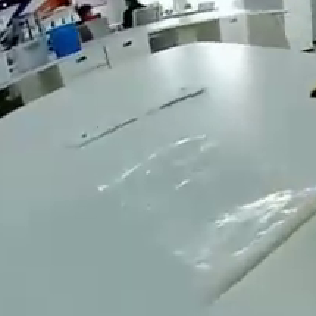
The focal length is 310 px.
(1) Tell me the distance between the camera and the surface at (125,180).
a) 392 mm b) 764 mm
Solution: a)
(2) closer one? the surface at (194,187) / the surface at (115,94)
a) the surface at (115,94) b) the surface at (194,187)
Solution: b)
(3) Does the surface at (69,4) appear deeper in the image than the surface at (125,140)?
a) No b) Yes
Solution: b)
